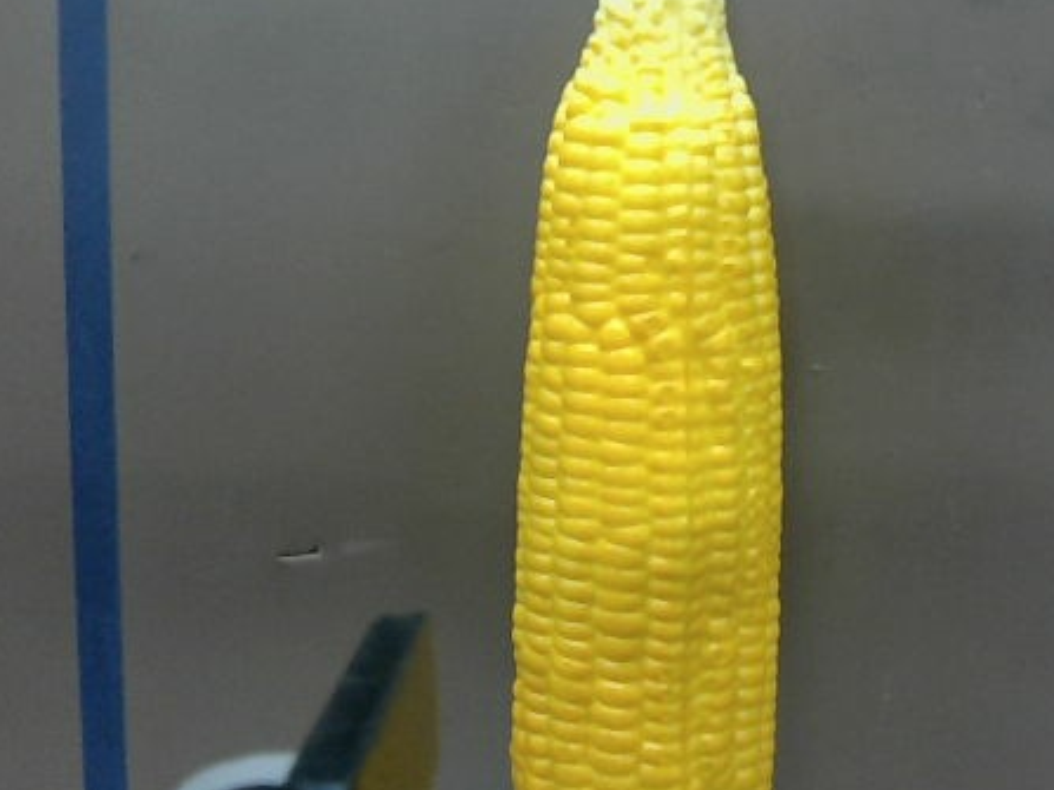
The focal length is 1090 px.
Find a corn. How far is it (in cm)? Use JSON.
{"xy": [649, 505], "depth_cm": 18.6}
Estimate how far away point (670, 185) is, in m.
0.184
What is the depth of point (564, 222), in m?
0.189
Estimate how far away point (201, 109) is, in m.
0.220
